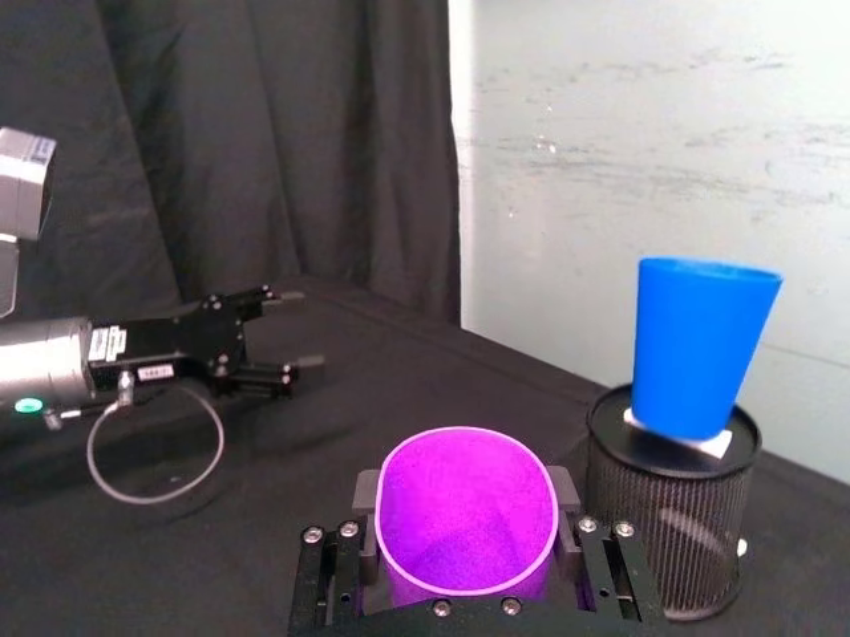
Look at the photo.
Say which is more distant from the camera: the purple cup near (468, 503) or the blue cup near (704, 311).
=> Given the purple cup near (468, 503) and the blue cup near (704, 311), the farther one from the lens is the blue cup.
